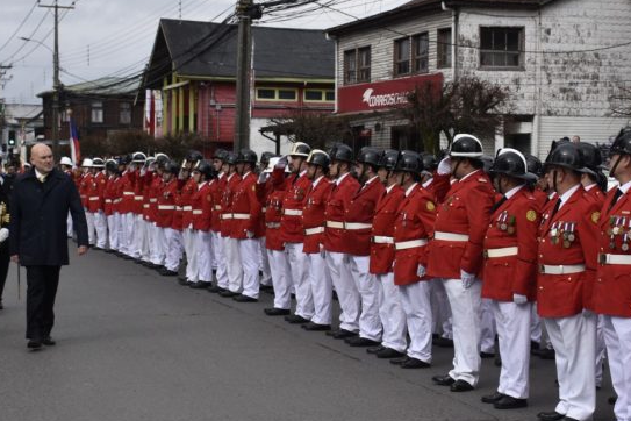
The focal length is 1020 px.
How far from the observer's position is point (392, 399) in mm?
8382

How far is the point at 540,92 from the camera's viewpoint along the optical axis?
32192 millimetres

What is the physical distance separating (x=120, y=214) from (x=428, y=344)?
14248 millimetres

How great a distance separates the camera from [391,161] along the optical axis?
1089 cm

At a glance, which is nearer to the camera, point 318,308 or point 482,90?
point 318,308

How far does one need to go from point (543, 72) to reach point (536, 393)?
24.7 m

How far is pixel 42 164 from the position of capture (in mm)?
10905

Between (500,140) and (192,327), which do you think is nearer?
(192,327)

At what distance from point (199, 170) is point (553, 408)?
982 cm

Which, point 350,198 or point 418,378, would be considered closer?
point 418,378

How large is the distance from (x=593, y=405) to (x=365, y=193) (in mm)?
4520

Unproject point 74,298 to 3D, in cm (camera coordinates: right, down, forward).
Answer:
(-349, 127, 1484)

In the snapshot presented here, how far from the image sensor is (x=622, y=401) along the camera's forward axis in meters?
7.05

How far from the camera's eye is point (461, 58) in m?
31.2

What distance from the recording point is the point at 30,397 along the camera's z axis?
27.4 ft

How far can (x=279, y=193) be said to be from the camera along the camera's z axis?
13.7 metres

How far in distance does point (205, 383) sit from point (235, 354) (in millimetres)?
1468

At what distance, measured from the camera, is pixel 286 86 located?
56.0 meters

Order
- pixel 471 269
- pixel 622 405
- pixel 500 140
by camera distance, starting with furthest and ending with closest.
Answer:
pixel 500 140, pixel 471 269, pixel 622 405

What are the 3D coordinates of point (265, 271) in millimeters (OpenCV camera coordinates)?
(-816, 995, 16675)

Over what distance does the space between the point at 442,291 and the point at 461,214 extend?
266 centimetres

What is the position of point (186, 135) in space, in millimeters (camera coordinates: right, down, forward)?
(-6164, -3584, 48645)

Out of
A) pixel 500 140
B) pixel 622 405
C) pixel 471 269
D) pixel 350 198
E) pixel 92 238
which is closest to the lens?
pixel 622 405
